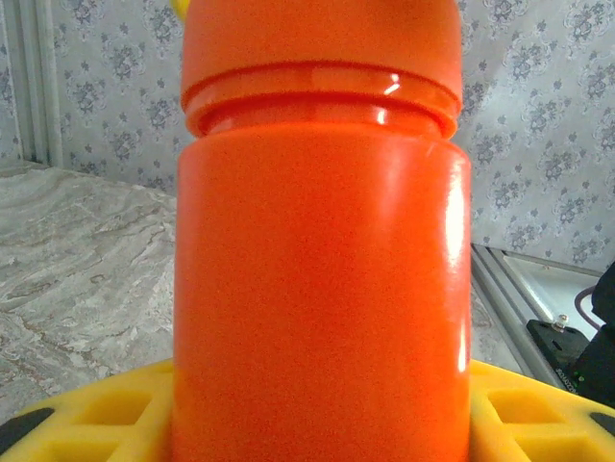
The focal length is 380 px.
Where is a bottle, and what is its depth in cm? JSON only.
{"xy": [322, 279], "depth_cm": 4.9}
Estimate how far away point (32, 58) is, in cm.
54.9
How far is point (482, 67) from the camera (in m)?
0.544
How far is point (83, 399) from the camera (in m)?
0.064
